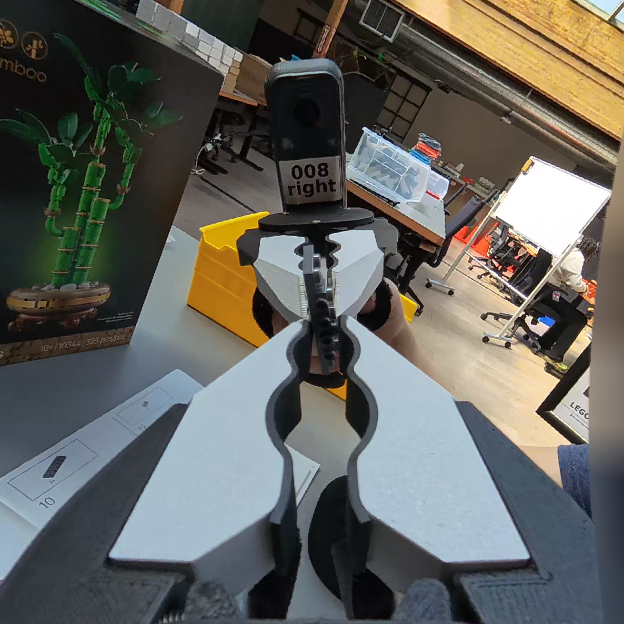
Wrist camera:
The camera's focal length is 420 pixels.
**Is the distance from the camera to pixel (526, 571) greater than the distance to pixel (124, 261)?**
no

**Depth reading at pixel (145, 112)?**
30.7 cm

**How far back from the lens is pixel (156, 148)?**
32.8 cm

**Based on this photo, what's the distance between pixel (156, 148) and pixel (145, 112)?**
2.6 cm

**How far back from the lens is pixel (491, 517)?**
6.5 cm

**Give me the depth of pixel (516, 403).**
293.1 cm

